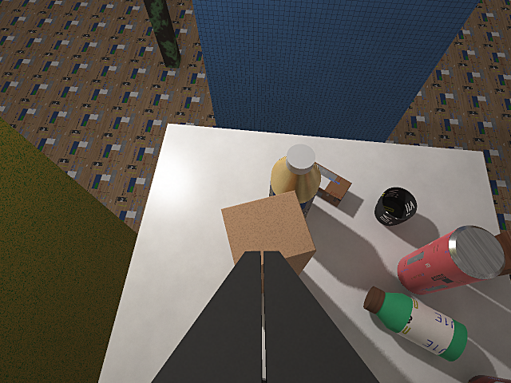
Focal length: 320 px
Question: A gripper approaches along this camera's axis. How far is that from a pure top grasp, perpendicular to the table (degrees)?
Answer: 24°.

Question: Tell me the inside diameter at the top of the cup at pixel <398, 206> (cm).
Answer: 4.4 centimeters.

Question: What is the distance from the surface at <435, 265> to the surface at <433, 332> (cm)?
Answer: 8.4 centimeters.

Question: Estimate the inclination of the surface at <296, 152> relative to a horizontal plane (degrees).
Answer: 0°.

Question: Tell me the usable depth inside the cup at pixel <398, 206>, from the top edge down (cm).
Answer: 3.5 centimeters.

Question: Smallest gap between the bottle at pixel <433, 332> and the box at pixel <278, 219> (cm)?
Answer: 9.0 centimeters.

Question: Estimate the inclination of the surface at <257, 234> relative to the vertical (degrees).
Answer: 90°.

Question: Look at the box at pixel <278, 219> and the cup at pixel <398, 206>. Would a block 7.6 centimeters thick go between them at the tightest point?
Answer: Yes.

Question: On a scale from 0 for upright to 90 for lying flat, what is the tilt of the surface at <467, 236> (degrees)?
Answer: 90°.

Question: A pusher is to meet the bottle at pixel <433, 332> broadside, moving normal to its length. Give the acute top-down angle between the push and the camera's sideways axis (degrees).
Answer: 61°.

